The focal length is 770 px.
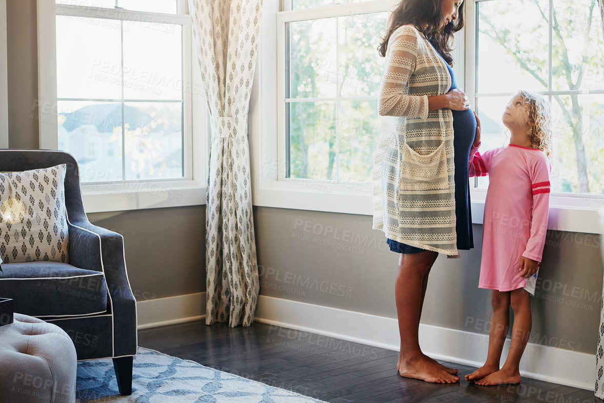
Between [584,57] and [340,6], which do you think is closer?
[584,57]

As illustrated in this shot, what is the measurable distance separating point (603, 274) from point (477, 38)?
1.28 m

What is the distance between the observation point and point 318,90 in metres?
4.41

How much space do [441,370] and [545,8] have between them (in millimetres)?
1698

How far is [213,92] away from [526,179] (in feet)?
6.69

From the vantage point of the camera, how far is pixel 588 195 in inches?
132

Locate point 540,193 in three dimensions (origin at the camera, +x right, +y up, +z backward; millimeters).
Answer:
(1005, 35, -3210)

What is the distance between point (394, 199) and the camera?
3.35 metres

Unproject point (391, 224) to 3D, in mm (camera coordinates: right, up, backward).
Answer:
(394, -101, -3372)

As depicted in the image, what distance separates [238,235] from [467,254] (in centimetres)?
149

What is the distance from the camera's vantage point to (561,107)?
341 centimetres

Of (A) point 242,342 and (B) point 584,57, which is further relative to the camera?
(A) point 242,342

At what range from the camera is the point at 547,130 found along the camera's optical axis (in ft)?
10.8

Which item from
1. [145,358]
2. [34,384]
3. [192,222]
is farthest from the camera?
[192,222]

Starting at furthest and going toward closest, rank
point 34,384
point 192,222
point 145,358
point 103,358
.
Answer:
point 192,222 > point 145,358 > point 103,358 > point 34,384

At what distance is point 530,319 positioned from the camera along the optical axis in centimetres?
326

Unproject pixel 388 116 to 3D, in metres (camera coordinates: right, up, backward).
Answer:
(0.38, 0.38, -3.36)

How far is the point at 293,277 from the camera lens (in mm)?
4519

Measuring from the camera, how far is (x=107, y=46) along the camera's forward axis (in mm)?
4415

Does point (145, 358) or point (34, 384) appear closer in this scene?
point (34, 384)

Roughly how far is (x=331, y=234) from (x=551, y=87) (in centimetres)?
146

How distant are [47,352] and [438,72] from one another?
1947 mm

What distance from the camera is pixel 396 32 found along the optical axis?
3302 millimetres
